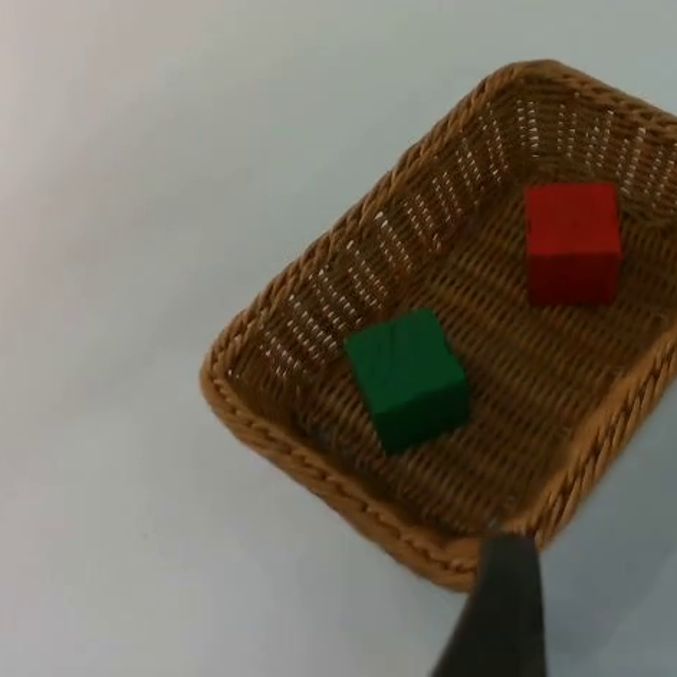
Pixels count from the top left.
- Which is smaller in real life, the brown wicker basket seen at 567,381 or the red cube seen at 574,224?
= red cube
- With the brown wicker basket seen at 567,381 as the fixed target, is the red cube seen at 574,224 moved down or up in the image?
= down
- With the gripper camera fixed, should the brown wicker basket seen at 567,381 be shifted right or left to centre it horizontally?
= left
